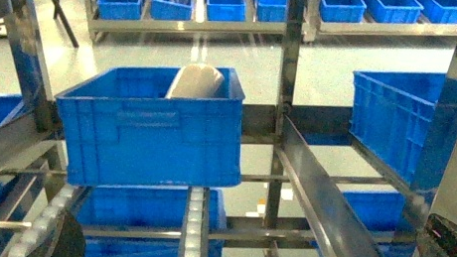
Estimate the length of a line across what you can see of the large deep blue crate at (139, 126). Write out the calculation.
True size ≈ 30.1 cm
Opposite edges: (63, 126), (240, 127)
Size in pixels = √((240 - 63)² + (127 - 126)²) = 177 px
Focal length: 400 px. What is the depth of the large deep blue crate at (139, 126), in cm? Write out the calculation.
Depth = focal length × true size / size in pixels = 400 × 30.1 / 177 = 68.0 cm
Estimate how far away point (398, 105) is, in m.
0.796
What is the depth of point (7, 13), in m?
0.912
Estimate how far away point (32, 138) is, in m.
1.012
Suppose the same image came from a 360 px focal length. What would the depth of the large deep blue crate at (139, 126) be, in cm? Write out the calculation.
Depth = focal length × true size / size in pixels = 360 × 30.1 / 177 = 61.2 cm
